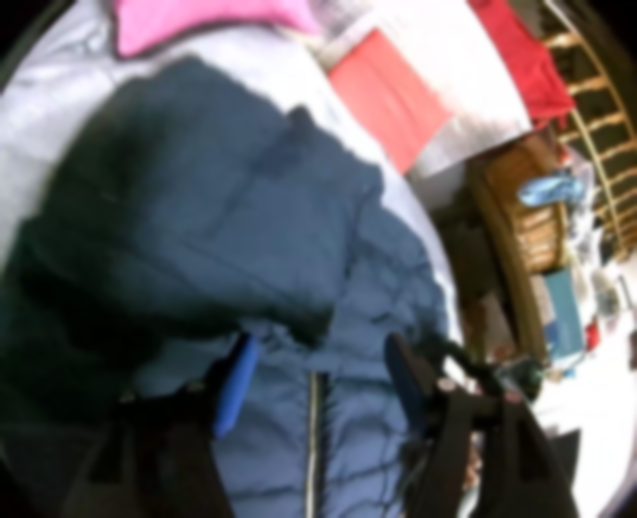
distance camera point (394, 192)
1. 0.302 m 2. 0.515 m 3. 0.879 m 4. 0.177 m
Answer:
2.
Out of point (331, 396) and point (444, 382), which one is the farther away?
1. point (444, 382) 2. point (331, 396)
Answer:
2.
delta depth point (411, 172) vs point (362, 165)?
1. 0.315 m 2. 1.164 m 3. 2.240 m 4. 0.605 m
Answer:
4.
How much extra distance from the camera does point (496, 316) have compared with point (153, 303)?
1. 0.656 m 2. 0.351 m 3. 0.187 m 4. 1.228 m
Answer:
1.
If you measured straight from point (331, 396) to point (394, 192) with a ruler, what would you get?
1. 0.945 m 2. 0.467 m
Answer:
2.
